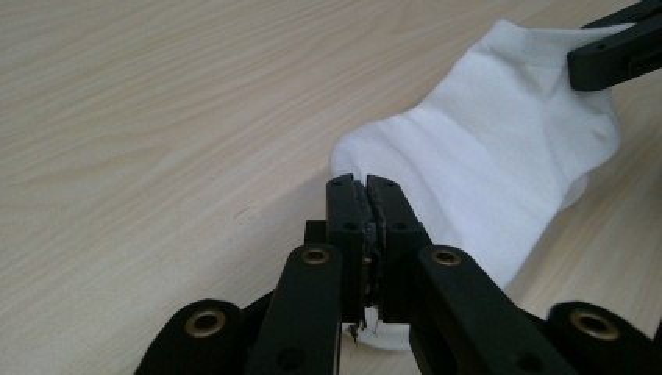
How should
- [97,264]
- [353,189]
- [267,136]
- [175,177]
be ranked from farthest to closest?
[267,136] → [175,177] → [97,264] → [353,189]

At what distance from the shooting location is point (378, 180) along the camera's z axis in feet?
0.352

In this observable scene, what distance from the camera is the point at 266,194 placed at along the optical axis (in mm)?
183

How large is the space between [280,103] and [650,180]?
25.4 centimetres

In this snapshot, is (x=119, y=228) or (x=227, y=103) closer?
(x=119, y=228)

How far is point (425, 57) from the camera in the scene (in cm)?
27.0

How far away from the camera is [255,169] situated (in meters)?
0.190

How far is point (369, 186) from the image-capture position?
0.352 ft

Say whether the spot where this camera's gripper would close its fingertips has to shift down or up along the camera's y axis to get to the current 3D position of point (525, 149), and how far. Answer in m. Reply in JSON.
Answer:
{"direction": "up", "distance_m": 0.027}

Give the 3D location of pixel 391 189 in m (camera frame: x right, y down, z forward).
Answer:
(0.017, 0.001, 0.098)

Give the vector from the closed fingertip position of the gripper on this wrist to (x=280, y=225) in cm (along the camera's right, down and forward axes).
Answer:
(-3.6, 1.2, 6.1)

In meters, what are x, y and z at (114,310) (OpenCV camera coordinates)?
(-0.092, 0.052, 0.143)

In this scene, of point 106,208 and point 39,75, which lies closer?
point 106,208

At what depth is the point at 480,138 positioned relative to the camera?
171mm

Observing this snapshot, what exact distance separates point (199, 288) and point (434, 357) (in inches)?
4.59

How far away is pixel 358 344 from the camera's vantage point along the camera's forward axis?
148 mm

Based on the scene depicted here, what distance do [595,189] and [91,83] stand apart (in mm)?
326

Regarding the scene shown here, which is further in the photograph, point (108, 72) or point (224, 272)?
point (108, 72)

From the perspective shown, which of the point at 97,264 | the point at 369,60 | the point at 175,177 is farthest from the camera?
the point at 369,60

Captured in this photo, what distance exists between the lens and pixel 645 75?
11.73 inches

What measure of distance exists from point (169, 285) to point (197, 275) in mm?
12

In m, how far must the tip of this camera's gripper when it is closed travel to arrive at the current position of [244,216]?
0.081

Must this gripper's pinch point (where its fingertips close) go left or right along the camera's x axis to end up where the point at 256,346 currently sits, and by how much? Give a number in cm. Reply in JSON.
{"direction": "left", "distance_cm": 2.1}

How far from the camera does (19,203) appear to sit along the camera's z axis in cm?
16.2

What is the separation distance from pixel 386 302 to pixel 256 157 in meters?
0.135

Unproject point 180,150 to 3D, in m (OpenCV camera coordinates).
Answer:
(-0.085, -0.021, 0.191)

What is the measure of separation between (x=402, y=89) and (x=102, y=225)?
202 mm
